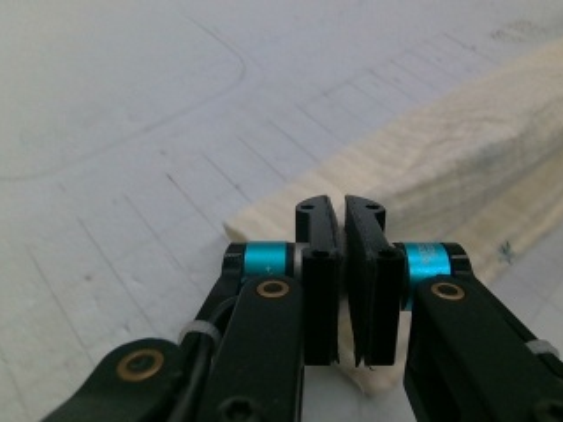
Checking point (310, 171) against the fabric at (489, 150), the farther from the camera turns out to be point (310, 171).
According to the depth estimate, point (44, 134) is 18.1 centimeters from the camera.
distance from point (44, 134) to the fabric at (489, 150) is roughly 19.6 centimeters
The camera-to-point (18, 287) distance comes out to 13.6 centimeters.
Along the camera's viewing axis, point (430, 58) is 24.4 centimeters out.
